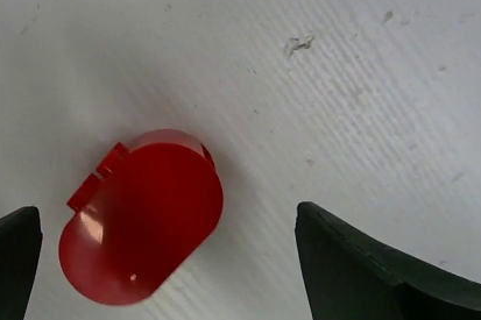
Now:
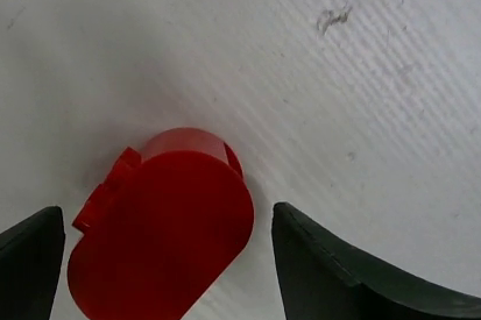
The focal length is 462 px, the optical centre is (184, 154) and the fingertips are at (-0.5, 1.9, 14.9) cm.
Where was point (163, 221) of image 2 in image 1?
[146, 203]
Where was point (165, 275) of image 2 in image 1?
[144, 250]
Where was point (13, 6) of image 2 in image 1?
[28, 13]
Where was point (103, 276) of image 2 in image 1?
[90, 250]
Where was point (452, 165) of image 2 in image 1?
[394, 176]
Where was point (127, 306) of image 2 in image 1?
[110, 278]
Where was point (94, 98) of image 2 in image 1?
[91, 97]
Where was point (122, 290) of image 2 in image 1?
[107, 263]
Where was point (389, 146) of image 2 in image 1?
[342, 155]
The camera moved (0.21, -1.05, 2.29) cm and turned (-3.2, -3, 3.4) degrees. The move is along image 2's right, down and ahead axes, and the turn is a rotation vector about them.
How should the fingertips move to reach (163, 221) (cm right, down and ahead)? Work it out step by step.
In image 1: (146, 203)
Lens distortion: small
With the camera's turn undone = (146, 203) rotated by (3.2, 3, -3.4) degrees = (173, 178)
Disparity in y = 178 - 221 = -43 px
Pixels from centre = 178 - 154 = 24 px
Depth = (focal length * move down - pixels from centre * move ahead) / disparity = (462 * (-1.05) - 24 * 2.29) / (-43) = (-485.1 - 54.96) / (-43) = -540.06 / (-43) = 12.6 cm
Right of the camera = (x - centre x) * depth / focal length = (163 - 184) * 12.6 / 462 = -0.6 cm
Down from the camera = (y - centre y) * depth / focal length = (221 - 154) * 12.6 / 462 = 1.8 cm
Offset = (right, down, depth) - fingertips = (-0.6, 1.8, 12.6) - (-0.5, 1.9, 14.9) = (-0.1, -0.1, -2.3) cm
If I closed now, would that point be between the fingertips? no
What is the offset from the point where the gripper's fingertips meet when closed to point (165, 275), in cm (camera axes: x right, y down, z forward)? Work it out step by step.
In image 1: (144, 250)
Lens distortion: small
With the camera's turn undone = (144, 250) rotated by (3.2, 3, -3.4) degrees = (173, 225)
Disparity in y = 225 - 275 = -50 px
Pixels from centre = 225 - 154 = 71 px
Depth = (focal length * move down - pixels from centre * move ahead) / disparity = (462 * (-1.05) - 71 * 2.29) / (-50) = (-485.1 - 162.59) / (-50) = -647.69 / (-50) = 13.0 cm
Right of the camera = (x - centre x) * depth / focal length = (165 - 184) * 13.0 / 462 = -0.5 cm
Down from the camera = (y - centre y) * depth / focal length = (275 - 154) * 13.0 / 462 = 3.4 cm
Offset = (right, down, depth) - fingertips = (-0.5, 3.4, 13.0) - (-0.5, 1.9, 14.9) = (0.0, 1.5, -1.9) cm
If I closed now, would that point be between the fingertips? yes
